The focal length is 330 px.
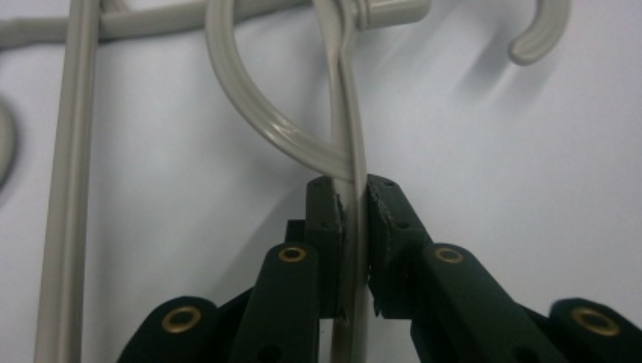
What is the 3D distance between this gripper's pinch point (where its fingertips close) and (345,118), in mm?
30

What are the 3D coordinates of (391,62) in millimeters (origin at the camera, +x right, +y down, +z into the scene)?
(30, -52, 142)

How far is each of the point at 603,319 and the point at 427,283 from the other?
0.028m

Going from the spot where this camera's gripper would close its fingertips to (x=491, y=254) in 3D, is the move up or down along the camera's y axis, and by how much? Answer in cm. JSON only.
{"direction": "down", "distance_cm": 1.9}

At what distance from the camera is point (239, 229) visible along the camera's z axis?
11.9cm

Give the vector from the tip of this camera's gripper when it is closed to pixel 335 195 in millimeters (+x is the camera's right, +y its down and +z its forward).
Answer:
(-6, -4, -25)

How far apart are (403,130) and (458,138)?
0.022m

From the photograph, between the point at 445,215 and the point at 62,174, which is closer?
the point at 62,174

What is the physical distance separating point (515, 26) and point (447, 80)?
46 millimetres

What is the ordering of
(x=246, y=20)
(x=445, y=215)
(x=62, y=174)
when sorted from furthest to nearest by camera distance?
(x=246, y=20)
(x=445, y=215)
(x=62, y=174)

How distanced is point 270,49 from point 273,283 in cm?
11.4

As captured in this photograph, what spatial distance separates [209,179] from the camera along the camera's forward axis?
12.5 cm

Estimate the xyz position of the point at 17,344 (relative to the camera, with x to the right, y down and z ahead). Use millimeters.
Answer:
(-99, 53, 107)

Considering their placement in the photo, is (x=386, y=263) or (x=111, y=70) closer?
(x=386, y=263)

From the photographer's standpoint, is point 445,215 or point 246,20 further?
point 246,20

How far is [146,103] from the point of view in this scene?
135mm

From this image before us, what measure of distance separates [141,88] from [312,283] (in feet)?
0.398

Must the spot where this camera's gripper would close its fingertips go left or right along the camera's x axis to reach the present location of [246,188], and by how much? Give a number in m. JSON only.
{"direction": "left", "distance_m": 0.038}

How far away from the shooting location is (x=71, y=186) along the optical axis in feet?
0.312

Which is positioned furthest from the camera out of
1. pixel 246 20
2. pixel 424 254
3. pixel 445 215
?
pixel 246 20

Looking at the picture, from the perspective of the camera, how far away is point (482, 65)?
0.142 meters

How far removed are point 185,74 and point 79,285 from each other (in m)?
0.090

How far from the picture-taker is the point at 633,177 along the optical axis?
0.415ft

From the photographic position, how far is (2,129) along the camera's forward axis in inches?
4.96

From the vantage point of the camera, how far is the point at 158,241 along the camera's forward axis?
0.386 ft

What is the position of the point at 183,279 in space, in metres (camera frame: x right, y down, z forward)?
(-0.048, 0.034, 0.114)

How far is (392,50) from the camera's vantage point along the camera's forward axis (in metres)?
0.144
